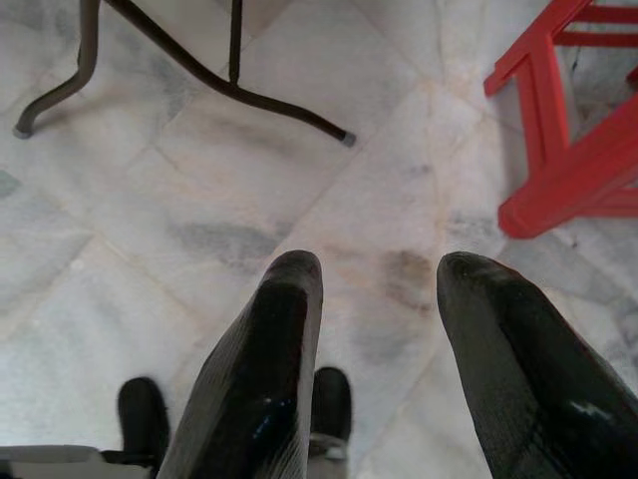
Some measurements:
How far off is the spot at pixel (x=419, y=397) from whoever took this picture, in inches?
Roughly 26.0 in.
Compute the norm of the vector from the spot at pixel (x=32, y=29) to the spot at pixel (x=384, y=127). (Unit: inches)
Somewhere around 31.5 in.
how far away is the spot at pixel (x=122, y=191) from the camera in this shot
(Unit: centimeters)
I'd estimate 75.2 cm.
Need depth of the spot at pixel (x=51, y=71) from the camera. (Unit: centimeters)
That's 84.0 cm.
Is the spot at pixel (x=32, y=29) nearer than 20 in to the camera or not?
no
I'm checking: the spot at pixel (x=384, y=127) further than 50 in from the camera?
no
